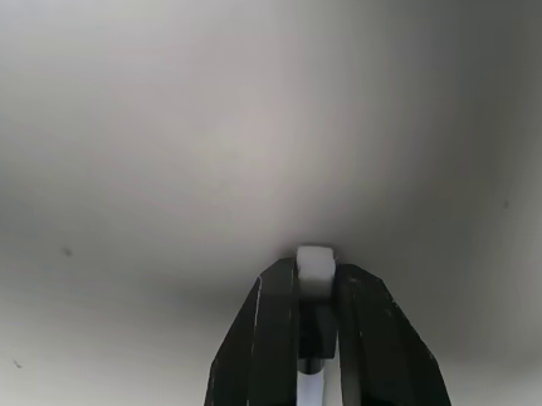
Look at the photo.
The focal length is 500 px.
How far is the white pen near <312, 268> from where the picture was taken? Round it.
11 cm.
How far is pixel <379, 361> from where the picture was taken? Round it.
9 cm.
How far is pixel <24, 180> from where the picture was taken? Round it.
10 cm.
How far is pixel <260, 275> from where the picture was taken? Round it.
11 cm.
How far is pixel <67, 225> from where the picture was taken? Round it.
11 cm.
